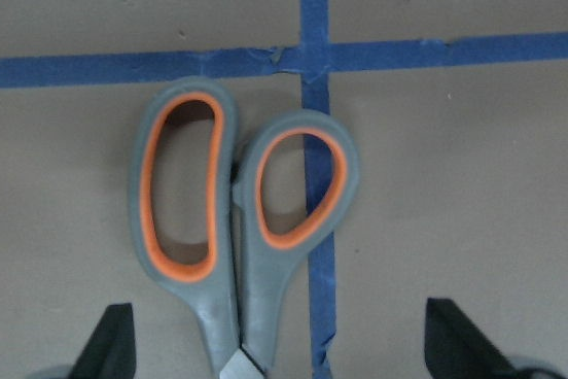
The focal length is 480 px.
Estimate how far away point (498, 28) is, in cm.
17.4
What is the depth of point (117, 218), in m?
0.169
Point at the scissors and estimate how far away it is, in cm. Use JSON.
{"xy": [240, 346], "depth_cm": 17.2}
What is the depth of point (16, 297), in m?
0.168
